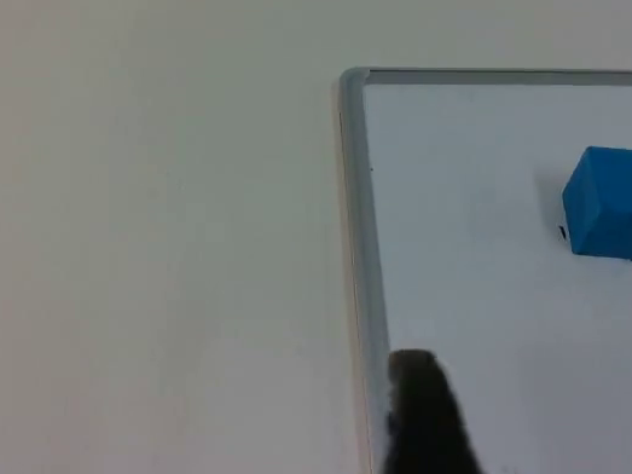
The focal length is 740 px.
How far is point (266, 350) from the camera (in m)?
0.419
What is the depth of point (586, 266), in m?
0.460
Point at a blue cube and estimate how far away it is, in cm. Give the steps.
Position in the image: (616, 203)
Endpoints: (615, 149), (615, 256)
Apparent size = 256 - 149 = 107 px
True size ≈ 6.6 cm
Depth = focal length × true size / apparent size = 740 × 6.6 / 107 = 45.6 cm
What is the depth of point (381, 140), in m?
0.518
